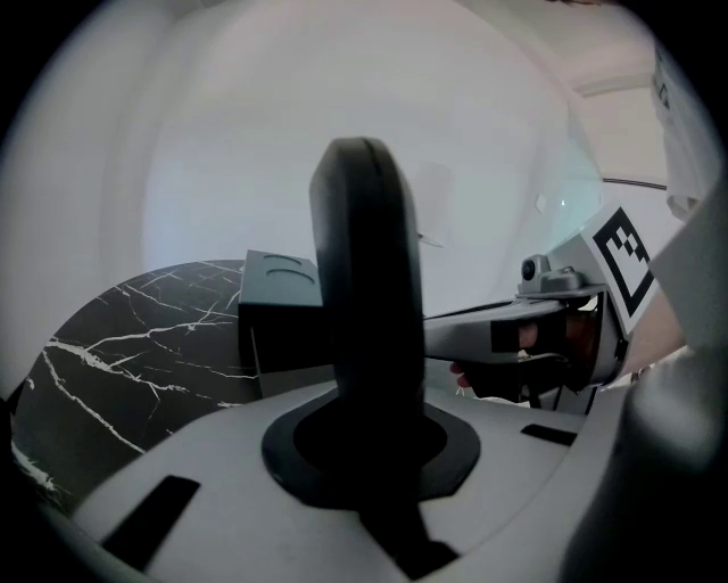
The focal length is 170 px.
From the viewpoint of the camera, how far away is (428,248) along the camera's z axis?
630 mm

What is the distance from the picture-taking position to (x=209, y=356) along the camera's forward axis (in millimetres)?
153

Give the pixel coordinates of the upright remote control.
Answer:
(367, 285)

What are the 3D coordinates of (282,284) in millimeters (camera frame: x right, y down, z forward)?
(-122, -12, 242)

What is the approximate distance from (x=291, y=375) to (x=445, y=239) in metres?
0.67

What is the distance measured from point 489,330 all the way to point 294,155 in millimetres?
661

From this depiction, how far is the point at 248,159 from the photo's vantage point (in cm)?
42.2

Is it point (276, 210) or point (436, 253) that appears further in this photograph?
point (436, 253)

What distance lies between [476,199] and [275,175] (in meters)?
0.76

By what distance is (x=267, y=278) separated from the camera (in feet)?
0.79

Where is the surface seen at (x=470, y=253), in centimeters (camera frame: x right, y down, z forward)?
(45.5, -16.5, 65.8)

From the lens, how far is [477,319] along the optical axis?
0.09 meters

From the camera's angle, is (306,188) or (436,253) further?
(436,253)

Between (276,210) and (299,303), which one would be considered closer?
(299,303)

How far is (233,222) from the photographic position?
1.608 feet

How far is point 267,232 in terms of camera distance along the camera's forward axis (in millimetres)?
528

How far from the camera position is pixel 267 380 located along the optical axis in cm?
17.3

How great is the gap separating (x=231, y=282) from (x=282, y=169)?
40.8 cm
